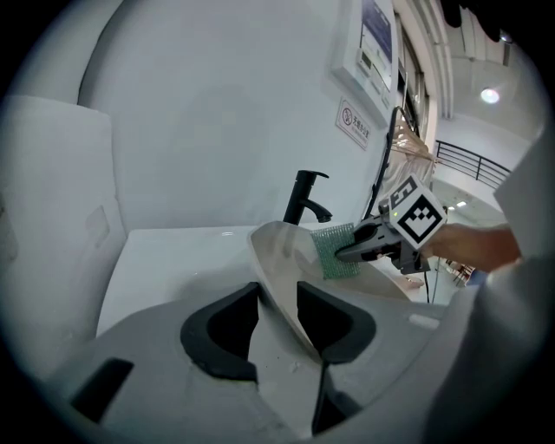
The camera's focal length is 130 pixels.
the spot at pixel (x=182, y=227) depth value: 28.4 cm
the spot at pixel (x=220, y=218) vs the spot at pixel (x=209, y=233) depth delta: 5.0 cm
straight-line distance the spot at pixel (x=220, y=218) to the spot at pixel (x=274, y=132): 26.1 cm
